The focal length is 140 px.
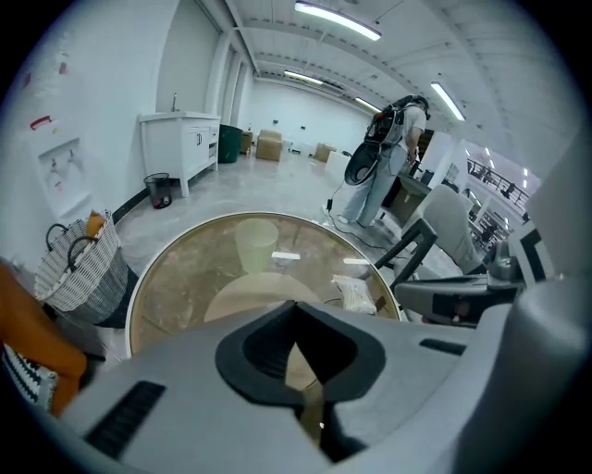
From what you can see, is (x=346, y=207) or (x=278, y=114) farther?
(x=278, y=114)

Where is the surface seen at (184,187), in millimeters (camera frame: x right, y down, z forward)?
(-1084, -468, 1134)

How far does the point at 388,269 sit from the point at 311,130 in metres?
5.686

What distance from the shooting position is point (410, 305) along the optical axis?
116 mm

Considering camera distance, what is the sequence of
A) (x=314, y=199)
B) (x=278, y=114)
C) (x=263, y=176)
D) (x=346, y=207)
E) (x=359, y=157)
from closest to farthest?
(x=359, y=157), (x=346, y=207), (x=314, y=199), (x=263, y=176), (x=278, y=114)

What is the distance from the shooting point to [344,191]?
2565mm

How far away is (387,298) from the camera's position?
32.5cm

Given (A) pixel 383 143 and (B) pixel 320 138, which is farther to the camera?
(B) pixel 320 138

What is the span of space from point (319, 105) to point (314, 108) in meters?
0.224

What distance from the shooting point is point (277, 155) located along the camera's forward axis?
10.139ft

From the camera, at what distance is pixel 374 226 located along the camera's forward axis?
1711 millimetres

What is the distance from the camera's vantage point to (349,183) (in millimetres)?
1198

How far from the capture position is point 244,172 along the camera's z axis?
2.081 meters

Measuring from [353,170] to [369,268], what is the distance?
110.4cm

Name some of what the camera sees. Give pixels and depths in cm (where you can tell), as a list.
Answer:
- cup [257,242]
- packet [356,293]: 28.3 cm

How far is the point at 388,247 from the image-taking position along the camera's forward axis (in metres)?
1.393

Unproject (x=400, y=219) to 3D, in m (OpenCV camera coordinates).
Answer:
(1.349, -0.192, 1.542)

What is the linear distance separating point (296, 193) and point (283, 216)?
145.3 centimetres
